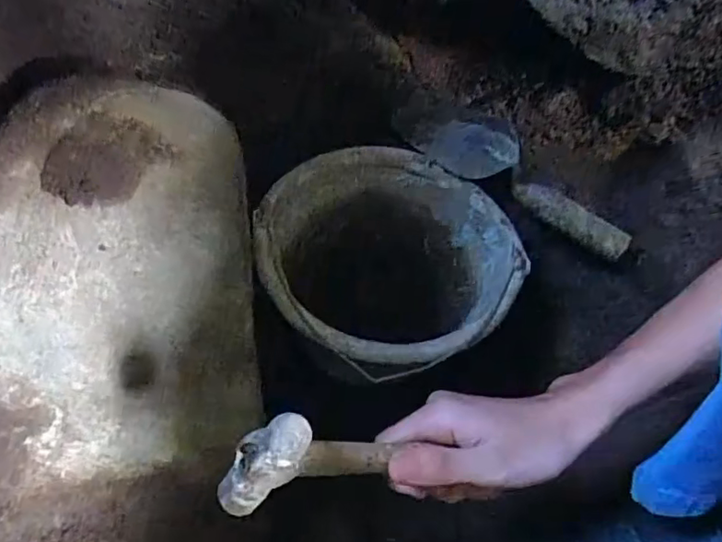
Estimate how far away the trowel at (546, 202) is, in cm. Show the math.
Endpoints: (434, 130), (631, 241)
Physical size: about 23.7 cm
Apparent size = sqrt((631 - 434)^2 + (241 - 130)^2) = 226 px
Focal length: about 580 px
Distance = focal length * physical size / apparent size = 580 * 23.7 / 226 = 60.8 cm
